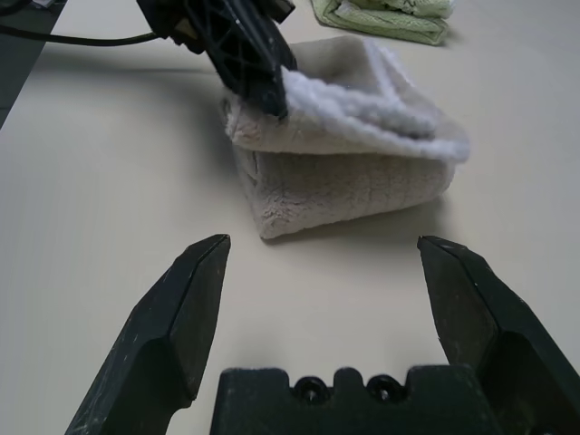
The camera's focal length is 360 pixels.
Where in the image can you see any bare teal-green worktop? I don't see the bare teal-green worktop anywhere in the frame.
Point to any towel, then give the depth in mm. (353, 181), 208 millimeters
